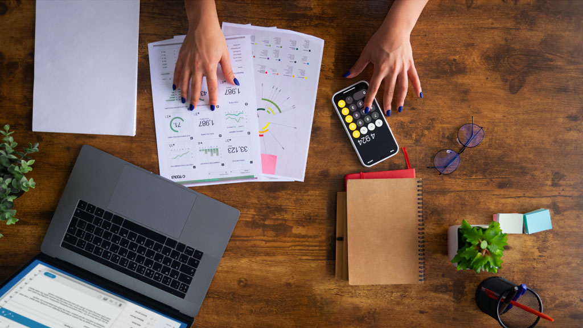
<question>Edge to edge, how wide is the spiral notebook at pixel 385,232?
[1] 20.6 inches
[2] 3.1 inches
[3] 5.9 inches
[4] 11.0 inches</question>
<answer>3</answer>
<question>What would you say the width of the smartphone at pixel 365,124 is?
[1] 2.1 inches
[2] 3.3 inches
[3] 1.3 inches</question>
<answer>2</answer>
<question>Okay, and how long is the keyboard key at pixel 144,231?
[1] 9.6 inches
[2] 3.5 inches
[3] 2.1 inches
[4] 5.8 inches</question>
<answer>2</answer>
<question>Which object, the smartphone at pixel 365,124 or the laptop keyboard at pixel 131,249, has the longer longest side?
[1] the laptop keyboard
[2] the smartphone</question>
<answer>1</answer>
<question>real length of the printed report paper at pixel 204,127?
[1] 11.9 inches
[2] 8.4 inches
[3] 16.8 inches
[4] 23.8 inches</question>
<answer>1</answer>
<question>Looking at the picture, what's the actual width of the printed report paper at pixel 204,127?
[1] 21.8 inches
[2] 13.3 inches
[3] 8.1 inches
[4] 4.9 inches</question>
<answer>3</answer>
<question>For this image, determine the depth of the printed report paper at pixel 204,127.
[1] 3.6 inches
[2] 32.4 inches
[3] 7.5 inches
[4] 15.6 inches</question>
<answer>2</answer>
